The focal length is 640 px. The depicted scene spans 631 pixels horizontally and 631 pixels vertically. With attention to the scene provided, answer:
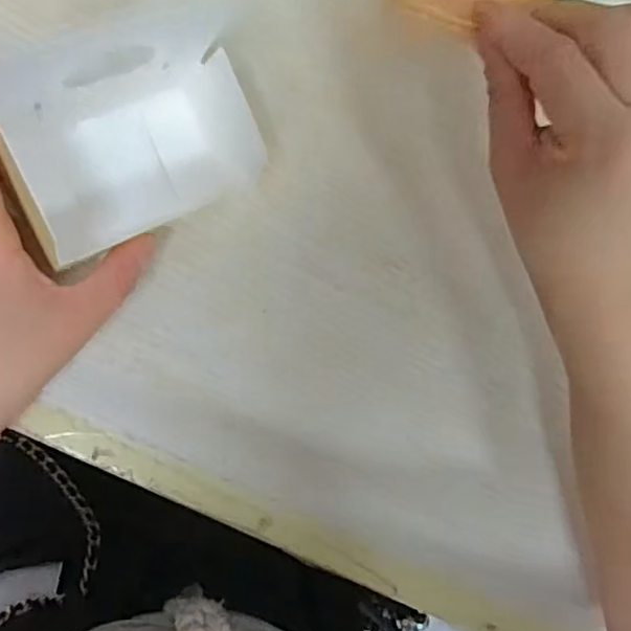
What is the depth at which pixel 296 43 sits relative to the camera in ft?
1.11

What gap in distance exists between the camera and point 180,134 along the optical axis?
0.32 meters

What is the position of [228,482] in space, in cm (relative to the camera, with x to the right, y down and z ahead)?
(-4.6, 8.7, 33.3)

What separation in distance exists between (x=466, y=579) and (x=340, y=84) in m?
0.28

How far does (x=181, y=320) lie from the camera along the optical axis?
0.33 metres

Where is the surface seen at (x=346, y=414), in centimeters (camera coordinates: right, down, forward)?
(1.6, 5.4, 34.9)

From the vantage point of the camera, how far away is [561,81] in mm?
241

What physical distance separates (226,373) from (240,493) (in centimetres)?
6.3

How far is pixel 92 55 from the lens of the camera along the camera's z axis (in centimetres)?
30.6

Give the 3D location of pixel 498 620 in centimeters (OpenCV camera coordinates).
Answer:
(10.0, 16.8, 36.1)

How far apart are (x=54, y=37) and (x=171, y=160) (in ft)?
0.26

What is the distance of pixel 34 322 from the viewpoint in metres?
0.26

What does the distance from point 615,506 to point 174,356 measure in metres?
0.22

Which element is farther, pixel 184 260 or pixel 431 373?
pixel 431 373

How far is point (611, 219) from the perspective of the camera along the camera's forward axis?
0.25 metres

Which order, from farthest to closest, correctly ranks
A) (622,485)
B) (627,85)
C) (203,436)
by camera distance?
(203,436)
(622,485)
(627,85)

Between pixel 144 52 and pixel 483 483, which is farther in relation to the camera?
pixel 483 483

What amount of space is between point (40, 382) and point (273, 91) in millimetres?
185

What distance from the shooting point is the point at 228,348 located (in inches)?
13.11

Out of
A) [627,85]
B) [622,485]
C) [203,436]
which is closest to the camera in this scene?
[627,85]

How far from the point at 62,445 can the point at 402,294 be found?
0.629ft

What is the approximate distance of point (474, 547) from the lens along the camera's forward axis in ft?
1.18

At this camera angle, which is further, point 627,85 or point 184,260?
point 184,260
